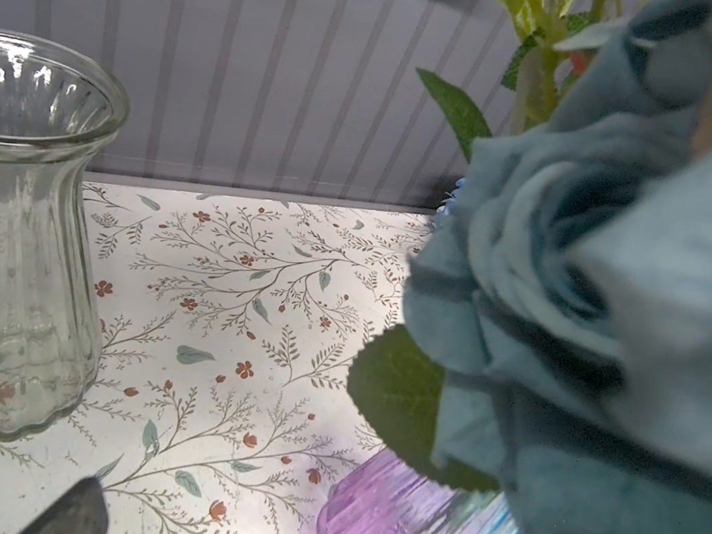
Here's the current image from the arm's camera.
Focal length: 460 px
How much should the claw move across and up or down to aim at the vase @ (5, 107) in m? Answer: 0.166 metres to the left, 0.039 metres up
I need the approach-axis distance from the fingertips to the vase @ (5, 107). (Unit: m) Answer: 0.181 metres
